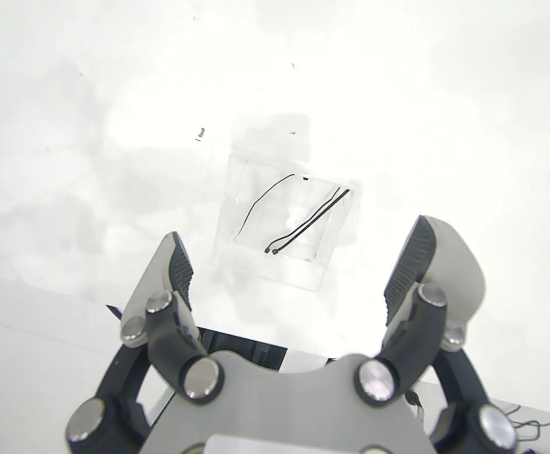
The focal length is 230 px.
The z-distance from the camera to the point at (236, 257) is 23.7 cm.
From where the picture was taken, the point at (269, 259) is about 23.3 cm away.
In this image, the depth of the point at (298, 259) is roughly 22.9 cm.
